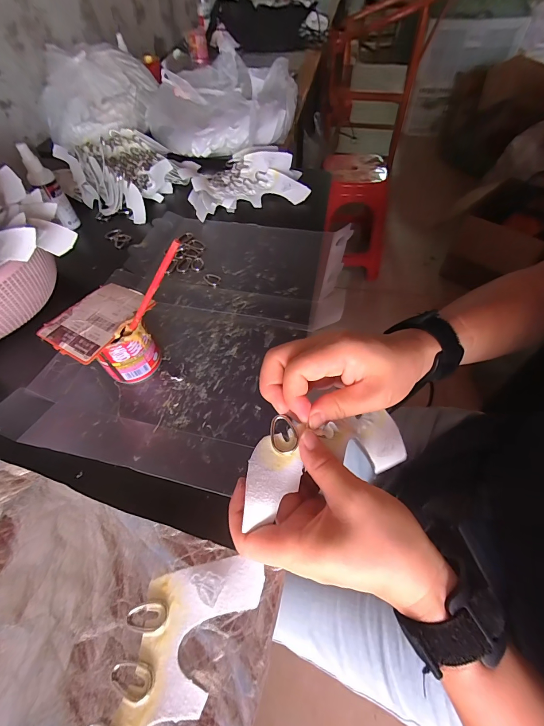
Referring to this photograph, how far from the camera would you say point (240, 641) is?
0.776 ft

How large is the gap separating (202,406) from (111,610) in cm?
18.7

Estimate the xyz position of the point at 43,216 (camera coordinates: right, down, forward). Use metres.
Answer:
(-0.289, -0.186, 0.399)

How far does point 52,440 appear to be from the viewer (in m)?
0.325

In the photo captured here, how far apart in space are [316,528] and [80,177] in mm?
700

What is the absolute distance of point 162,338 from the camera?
412 millimetres

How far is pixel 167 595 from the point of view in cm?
25.2

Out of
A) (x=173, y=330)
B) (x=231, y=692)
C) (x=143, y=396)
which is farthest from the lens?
(x=173, y=330)

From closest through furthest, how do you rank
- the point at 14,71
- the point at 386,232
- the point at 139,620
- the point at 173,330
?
1. the point at 139,620
2. the point at 173,330
3. the point at 14,71
4. the point at 386,232

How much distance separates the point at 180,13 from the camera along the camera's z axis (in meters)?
1.367

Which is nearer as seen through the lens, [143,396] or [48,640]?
[48,640]

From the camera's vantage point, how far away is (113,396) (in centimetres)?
36.7

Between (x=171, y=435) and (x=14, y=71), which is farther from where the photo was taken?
(x=14, y=71)

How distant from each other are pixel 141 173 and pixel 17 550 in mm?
597

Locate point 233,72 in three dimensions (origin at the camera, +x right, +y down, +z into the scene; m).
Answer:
(-0.091, -0.685, 0.743)

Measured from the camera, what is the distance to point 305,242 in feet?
1.691

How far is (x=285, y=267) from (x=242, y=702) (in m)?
0.462

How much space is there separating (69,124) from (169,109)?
0.218 m

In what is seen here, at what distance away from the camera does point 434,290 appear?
1.473 metres

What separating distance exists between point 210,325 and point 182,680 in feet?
1.102

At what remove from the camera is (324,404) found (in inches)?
8.79

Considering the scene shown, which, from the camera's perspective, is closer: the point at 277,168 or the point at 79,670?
the point at 79,670

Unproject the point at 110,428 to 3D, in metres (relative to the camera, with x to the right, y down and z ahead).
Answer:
(-0.174, 0.070, 0.340)
